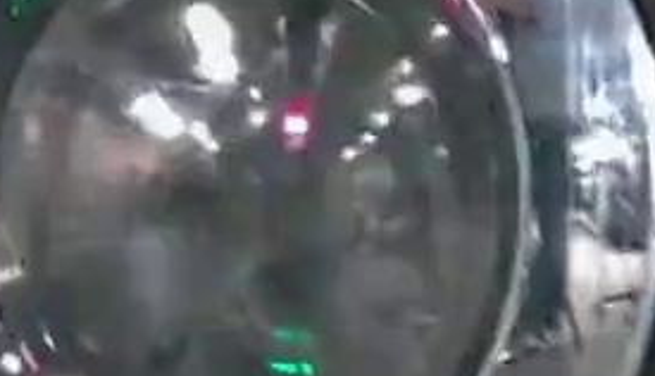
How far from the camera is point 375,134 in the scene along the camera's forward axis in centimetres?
49.9

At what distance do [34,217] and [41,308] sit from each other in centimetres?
7.0

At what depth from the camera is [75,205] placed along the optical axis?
56.6 centimetres

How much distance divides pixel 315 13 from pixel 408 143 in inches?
4.02

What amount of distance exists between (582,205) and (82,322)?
35.5 cm

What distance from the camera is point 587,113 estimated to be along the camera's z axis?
1.428ft

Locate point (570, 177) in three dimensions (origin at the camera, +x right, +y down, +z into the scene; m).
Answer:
(0.124, -0.005, 0.438)

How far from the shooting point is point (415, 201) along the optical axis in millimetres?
485

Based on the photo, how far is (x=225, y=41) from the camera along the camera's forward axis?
524 millimetres

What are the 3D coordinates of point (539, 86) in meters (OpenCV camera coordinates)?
(0.109, -0.052, 0.441)

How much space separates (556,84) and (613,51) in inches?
1.20

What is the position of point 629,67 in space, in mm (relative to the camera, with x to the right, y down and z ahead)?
(149, -59, 431)

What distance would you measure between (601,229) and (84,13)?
0.360 metres

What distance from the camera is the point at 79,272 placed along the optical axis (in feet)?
1.863

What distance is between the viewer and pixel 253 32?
20.43 inches

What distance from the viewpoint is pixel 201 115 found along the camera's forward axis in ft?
1.772

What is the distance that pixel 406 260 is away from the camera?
0.485m
